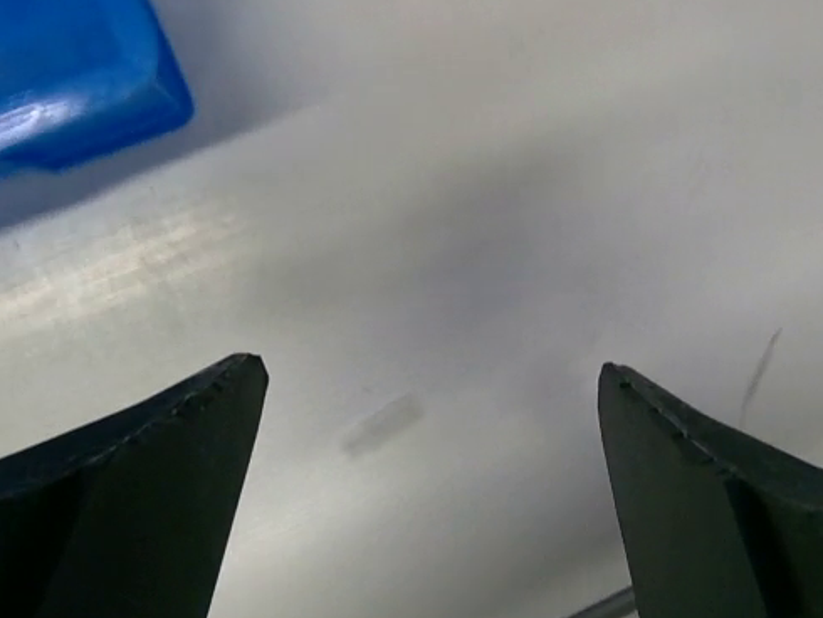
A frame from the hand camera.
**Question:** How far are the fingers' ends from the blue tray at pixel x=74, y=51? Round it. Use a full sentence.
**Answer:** The distance separating the blue tray at pixel x=74, y=51 from the fingertips is 18 centimetres.

